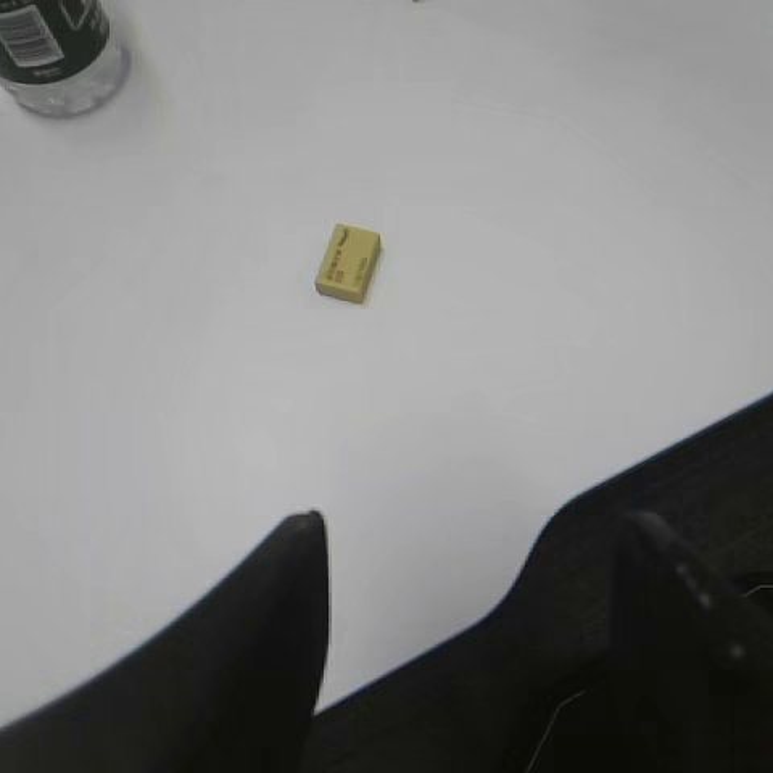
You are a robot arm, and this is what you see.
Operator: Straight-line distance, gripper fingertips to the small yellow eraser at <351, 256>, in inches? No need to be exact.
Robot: About 10 inches from the small yellow eraser at <351, 256>.
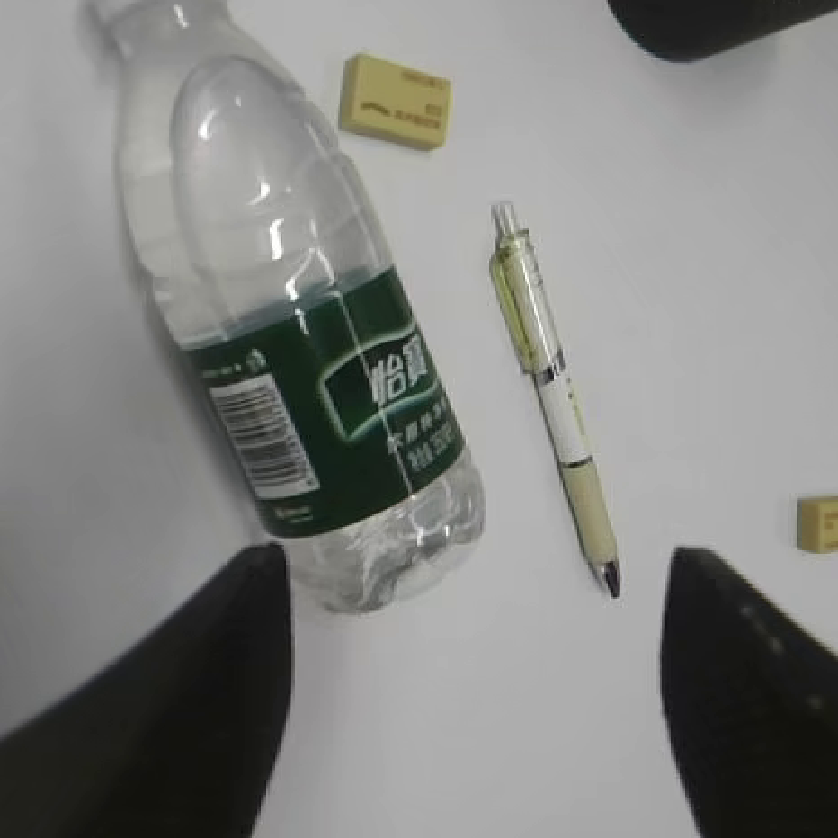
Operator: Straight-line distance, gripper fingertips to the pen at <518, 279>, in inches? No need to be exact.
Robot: About 7 inches from the pen at <518, 279>.
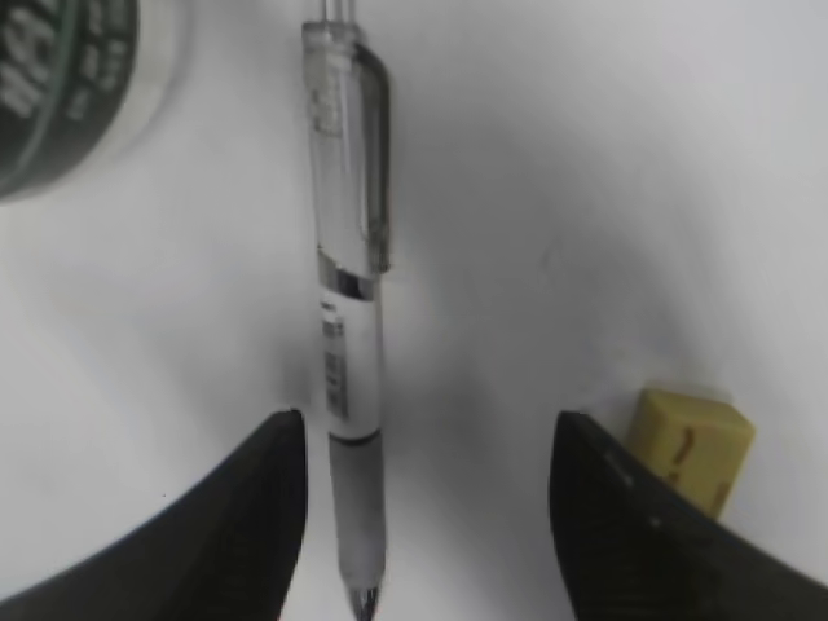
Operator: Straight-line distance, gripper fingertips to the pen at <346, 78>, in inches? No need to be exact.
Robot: About 3 inches from the pen at <346, 78>.
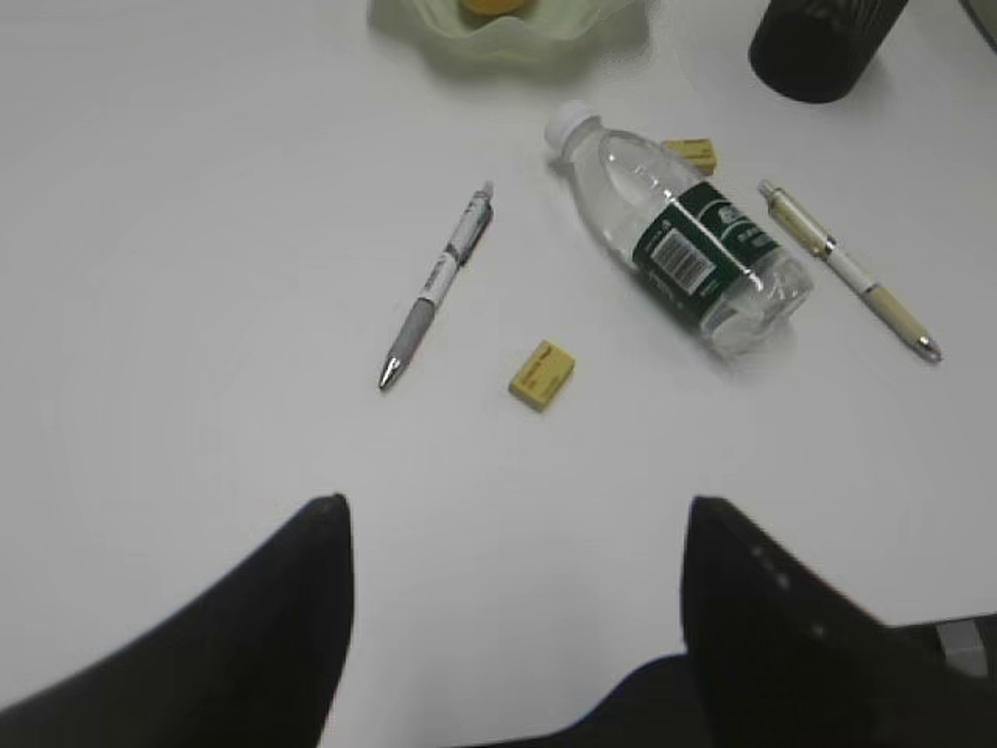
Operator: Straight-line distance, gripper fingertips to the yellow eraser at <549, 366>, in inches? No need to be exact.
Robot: About 11 inches from the yellow eraser at <549, 366>.
